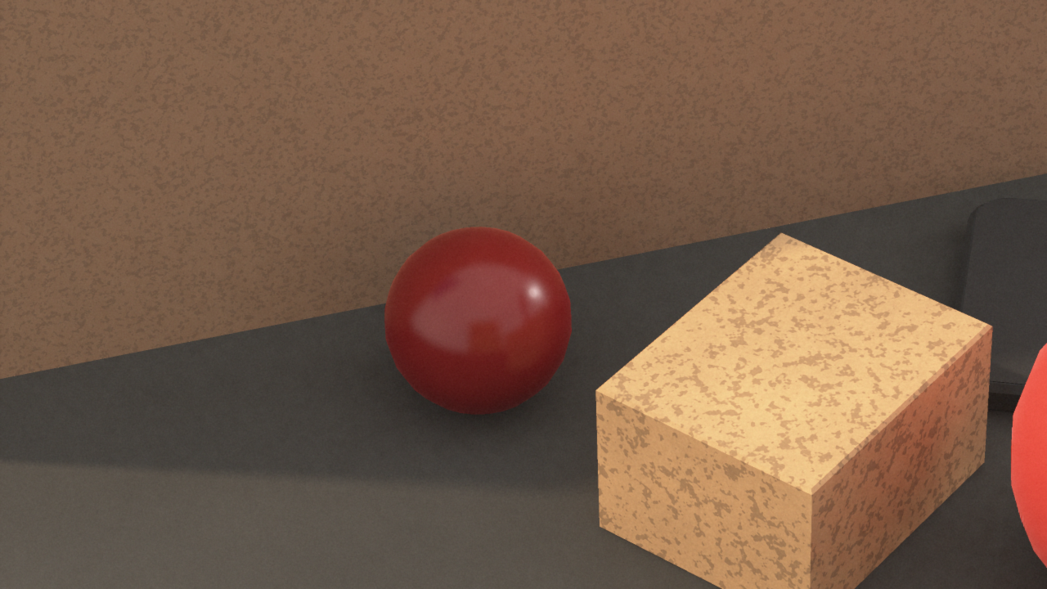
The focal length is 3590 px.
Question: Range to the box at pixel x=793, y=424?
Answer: 29.8 inches

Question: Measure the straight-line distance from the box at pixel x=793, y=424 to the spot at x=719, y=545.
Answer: 1.3 inches

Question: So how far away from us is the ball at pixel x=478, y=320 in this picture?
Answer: 31.4 inches

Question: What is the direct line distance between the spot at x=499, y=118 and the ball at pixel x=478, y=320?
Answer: 2.4 inches

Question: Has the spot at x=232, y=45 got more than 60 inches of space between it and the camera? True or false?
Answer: false

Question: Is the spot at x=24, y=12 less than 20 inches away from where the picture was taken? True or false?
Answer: false

